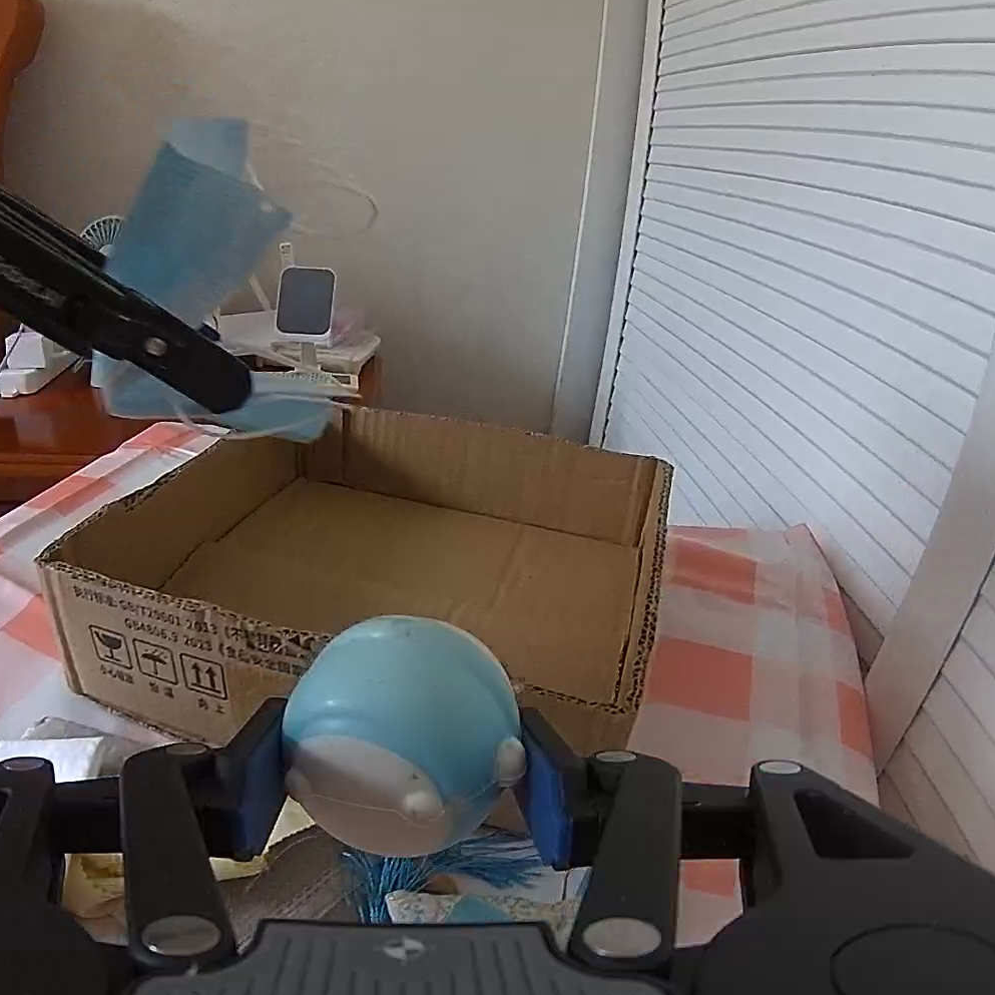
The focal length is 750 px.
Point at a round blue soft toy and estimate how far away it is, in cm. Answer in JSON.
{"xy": [404, 748], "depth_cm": 11.2}
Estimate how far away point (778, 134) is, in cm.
53.0
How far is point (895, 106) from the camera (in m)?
0.36
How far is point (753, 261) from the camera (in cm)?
60.6
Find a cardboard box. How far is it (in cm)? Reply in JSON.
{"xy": [387, 513], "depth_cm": 48.8}
